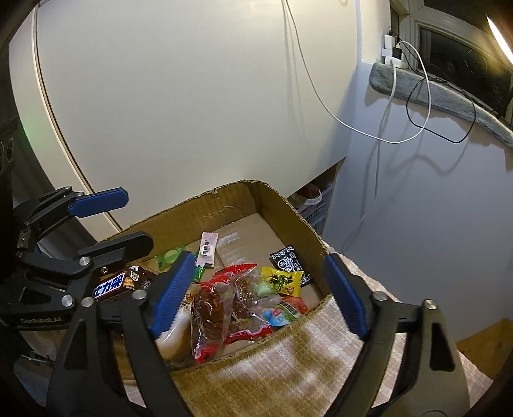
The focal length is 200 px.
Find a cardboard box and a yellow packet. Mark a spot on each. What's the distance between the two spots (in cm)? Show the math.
Cardboard box: at (255, 222), depth ≈ 26.6 cm
Yellow packet: at (285, 283), depth ≈ 18.5 cm
Offset in the image plane ≈ 6.3 cm
Depth offset = 26.6 − 18.5 = 8.1 cm
Distance = √(offset in the image plane² + depth offset²) = √(6.3² + 8.1²) = 10.3 cm
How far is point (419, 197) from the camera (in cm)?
43.0
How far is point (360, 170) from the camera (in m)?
0.579
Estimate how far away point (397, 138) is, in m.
0.417
